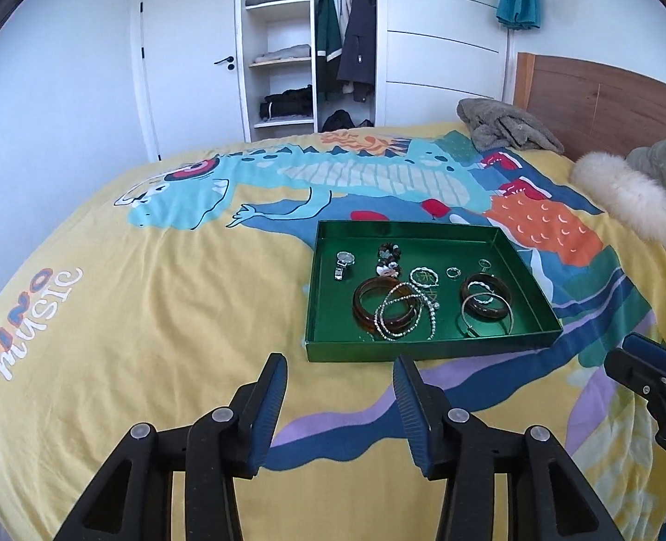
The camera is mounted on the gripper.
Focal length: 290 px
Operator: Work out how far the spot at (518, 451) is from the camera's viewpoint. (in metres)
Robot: 0.057 metres
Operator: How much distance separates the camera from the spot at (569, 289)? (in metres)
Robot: 0.317 metres
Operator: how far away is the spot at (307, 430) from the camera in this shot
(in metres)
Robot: 0.223 metres
